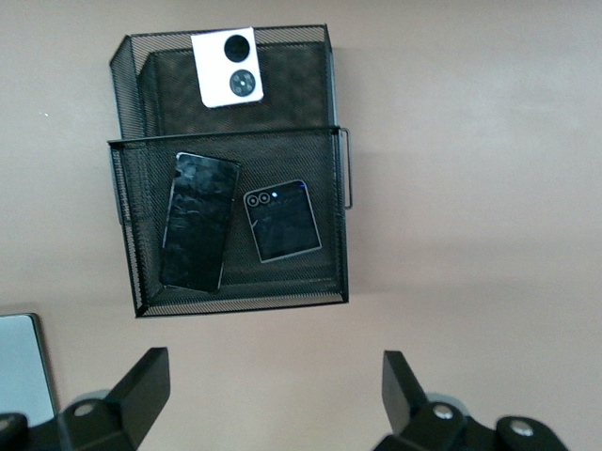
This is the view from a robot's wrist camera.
Measured from the camera, the spot at <575, 426> is 63.0 centimetres away.
A string stretched from the spot at <575, 426> to the spot at <334, 57> would measure 73.7 centimetres.
The depth of the spot at <419, 365> is 60.2 centimetres.
